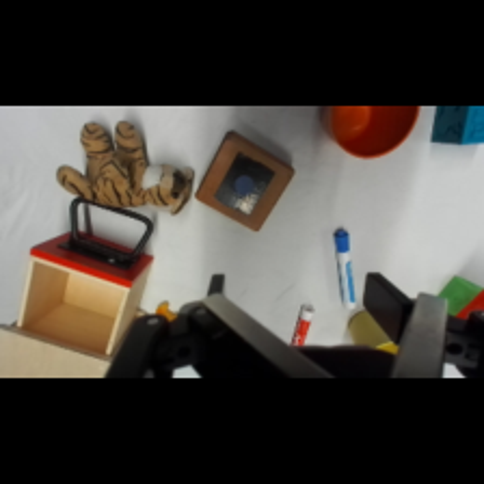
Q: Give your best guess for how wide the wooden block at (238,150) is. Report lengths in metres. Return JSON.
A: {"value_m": 0.086}
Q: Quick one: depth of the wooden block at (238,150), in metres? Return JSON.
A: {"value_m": 0.292}
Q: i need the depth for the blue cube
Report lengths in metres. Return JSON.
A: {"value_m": 0.276}
